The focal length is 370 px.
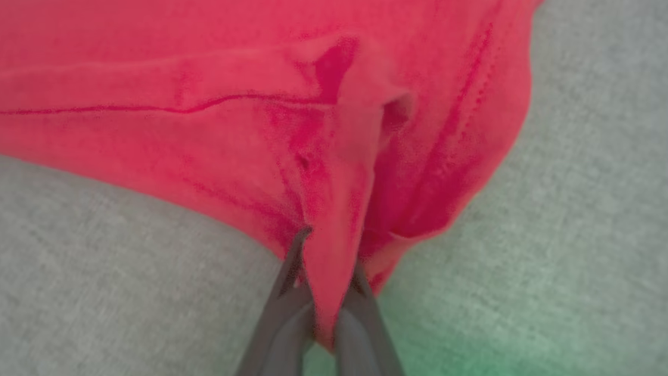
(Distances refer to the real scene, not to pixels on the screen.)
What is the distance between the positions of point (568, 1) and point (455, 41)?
4.7cm

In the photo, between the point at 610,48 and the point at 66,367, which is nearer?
the point at 66,367

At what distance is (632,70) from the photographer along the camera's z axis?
0.380 ft

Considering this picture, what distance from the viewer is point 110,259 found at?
97 mm

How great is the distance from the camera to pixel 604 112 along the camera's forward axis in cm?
11.1

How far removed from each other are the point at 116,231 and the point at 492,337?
0.10 metres

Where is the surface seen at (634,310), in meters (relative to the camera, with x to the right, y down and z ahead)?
(0.077, 0.031, 0.099)

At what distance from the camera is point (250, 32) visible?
0.11m

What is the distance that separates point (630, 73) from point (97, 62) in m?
0.16

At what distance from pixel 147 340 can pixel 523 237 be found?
0.331 ft

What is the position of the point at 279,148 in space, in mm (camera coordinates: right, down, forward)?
(-15, -11, 101)

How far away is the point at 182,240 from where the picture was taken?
98 mm

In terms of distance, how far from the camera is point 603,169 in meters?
0.11

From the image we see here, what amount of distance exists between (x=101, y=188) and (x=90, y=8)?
6.1 centimetres

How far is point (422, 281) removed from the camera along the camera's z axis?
0.321 feet

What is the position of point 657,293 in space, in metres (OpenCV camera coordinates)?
(0.084, 0.028, 0.100)

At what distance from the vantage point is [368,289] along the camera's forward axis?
79 mm

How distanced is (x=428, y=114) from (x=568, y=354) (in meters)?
0.07

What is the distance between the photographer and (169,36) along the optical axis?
11.0cm
